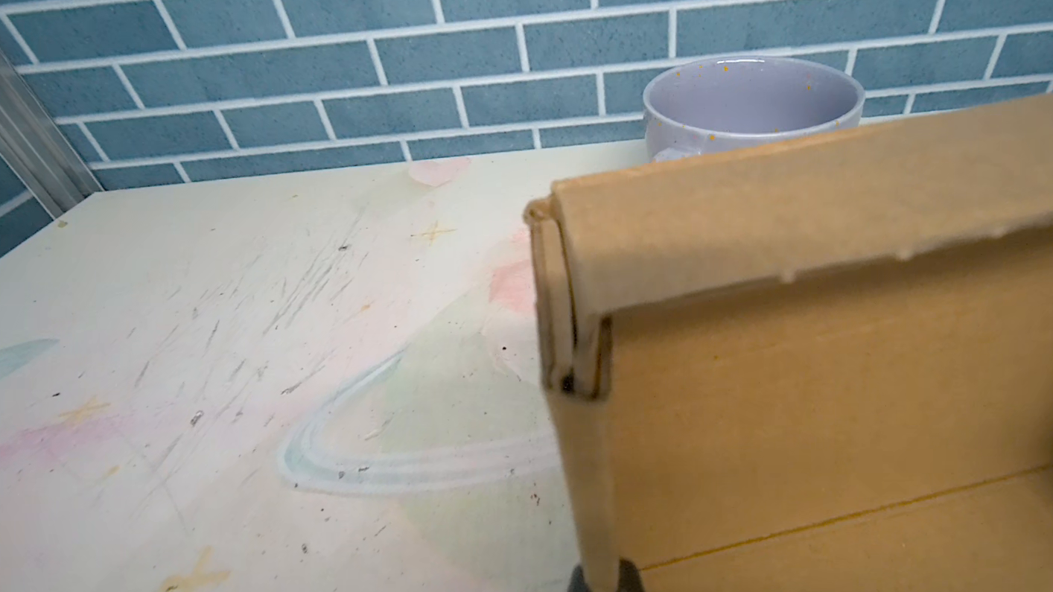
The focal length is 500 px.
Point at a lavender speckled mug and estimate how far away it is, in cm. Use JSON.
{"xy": [721, 101], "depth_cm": 33.5}
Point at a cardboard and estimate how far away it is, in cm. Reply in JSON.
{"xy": [891, 396], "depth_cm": 13.9}
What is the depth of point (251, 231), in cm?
37.7
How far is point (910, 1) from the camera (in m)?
0.414
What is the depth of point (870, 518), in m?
0.167
